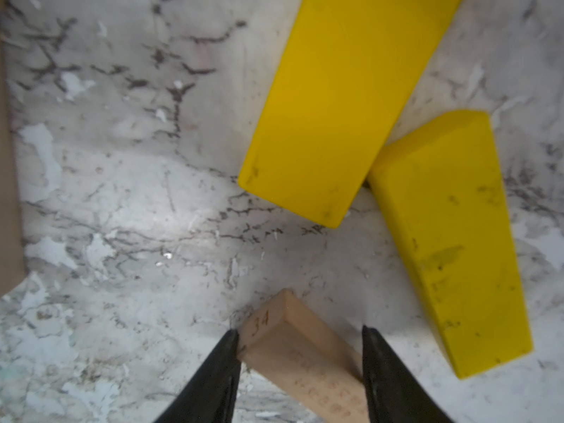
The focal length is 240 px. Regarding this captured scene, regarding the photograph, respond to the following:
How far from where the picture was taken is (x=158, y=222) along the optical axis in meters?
0.081

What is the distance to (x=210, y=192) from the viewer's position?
0.077m

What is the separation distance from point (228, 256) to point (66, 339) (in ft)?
0.255

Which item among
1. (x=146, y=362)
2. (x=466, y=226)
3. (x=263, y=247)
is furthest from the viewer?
(x=146, y=362)

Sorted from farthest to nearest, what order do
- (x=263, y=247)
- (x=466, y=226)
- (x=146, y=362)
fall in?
(x=146, y=362) → (x=263, y=247) → (x=466, y=226)

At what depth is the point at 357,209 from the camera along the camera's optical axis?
79 mm

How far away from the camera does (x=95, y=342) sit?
0.102 metres

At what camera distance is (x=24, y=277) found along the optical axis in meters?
0.090

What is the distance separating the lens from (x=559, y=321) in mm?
97

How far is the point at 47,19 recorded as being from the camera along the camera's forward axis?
0.201ft

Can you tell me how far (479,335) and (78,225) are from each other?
14.2cm

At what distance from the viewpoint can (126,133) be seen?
0.071 metres

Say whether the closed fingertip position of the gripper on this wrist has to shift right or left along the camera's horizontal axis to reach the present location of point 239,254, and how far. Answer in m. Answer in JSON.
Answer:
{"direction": "left", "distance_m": 0.021}

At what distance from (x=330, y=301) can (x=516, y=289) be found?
0.061 m

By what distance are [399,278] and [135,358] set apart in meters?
0.114

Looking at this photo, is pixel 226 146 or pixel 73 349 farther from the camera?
pixel 73 349

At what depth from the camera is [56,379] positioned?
0.110m

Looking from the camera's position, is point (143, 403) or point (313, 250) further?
point (143, 403)

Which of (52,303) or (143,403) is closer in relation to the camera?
(52,303)

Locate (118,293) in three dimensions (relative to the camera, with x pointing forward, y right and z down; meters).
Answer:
(0.092, -0.061, 0.028)

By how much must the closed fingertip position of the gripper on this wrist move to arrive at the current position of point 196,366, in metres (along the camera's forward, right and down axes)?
(0.012, -0.044, 0.014)

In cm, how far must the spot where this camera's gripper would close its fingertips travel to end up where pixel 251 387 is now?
3.8

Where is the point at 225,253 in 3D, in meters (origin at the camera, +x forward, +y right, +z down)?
(0.086, -0.020, 0.014)

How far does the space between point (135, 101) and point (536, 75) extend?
0.113 metres

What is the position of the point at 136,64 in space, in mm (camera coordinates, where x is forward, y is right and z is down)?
(64, -38, -36)

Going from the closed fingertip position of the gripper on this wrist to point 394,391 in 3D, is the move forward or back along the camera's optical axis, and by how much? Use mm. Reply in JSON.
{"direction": "back", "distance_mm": 29}

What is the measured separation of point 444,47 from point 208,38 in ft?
0.205
